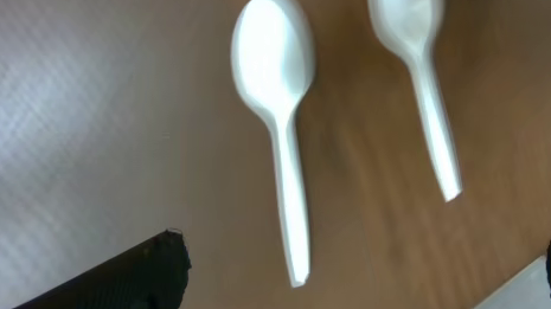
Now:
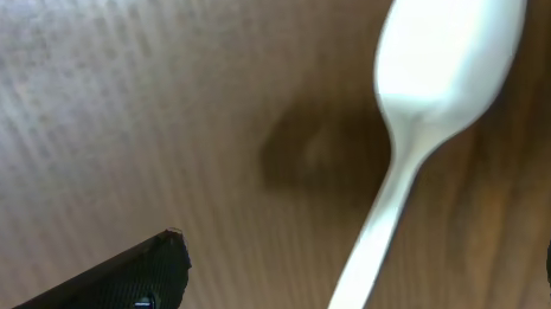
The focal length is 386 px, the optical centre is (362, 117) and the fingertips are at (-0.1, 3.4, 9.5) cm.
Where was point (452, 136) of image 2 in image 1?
[300, 101]
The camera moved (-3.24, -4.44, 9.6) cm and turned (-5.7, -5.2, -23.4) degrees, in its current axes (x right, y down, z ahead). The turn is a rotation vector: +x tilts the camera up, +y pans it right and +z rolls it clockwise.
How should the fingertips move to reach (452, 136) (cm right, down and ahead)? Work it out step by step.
Match in image 1: (300, 101)
Lens distortion: small
Without the rotation = (300, 101) rotated by (5.7, 5.2, 23.4) degrees = (353, 47)
Disparity in x = 353 - 452 = -99 px
Pixels from centre = 353 - 362 = -9 px
Depth = (focal length × move right - pixels from centre × move ahead) / disparity = (386 × (-3.24) - (-9) × 9.6) / (-99) = (-1250.64 - (-86.4)) / (-99) = -1164.24 / (-99) = 11.8 cm
Right of the camera = (x - centre x) × depth / focal length = (452 - 362) × 11.8 / 386 = 2.8 cm
Down from the camera = (y - centre y) × depth / focal length = (136 - 117) × 11.8 / 386 = 0.6 cm
From the fingertips = (right, down, depth) - fingertips = (2.8, 0.6, 11.8) - (-0.1, 3.4, 9.5) = (2.9, -2.8, 2.3) cm
Between the fingers? no
